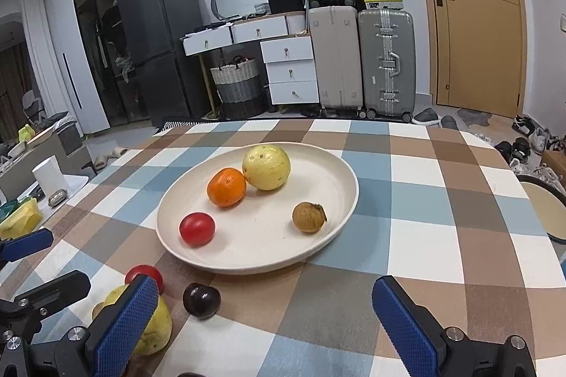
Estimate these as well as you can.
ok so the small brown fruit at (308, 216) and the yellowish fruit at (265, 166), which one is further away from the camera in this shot The yellowish fruit.
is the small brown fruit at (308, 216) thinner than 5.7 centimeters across Yes.
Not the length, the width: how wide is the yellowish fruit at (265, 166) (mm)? 52 millimeters.
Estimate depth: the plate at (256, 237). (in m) 0.241 meters.
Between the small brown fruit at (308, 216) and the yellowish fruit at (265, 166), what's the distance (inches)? 3.0 inches.
